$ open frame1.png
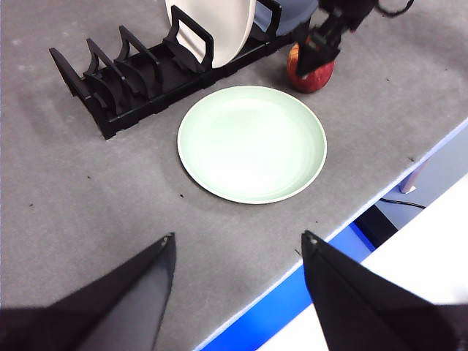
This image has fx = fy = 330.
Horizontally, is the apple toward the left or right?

right

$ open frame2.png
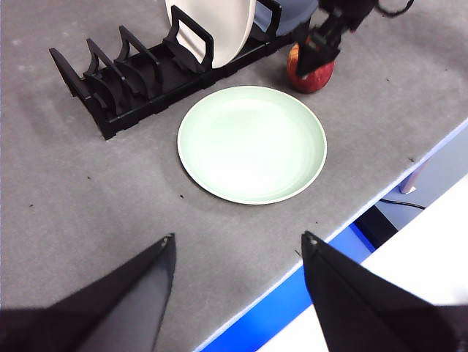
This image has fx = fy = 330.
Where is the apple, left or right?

right

